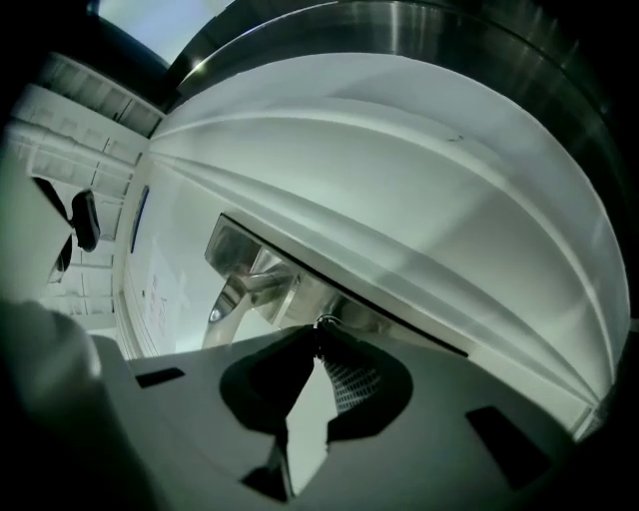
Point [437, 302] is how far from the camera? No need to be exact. Approx. 8cm
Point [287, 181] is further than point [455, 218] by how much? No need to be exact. Approx. 4cm
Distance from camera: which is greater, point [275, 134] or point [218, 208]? Point [218, 208]
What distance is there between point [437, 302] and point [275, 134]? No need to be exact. Approx. 18cm
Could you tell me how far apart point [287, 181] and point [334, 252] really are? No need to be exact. Approx. 7cm
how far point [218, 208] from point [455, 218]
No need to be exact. Approx. 26cm
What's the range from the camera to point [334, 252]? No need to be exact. Approx. 10cm
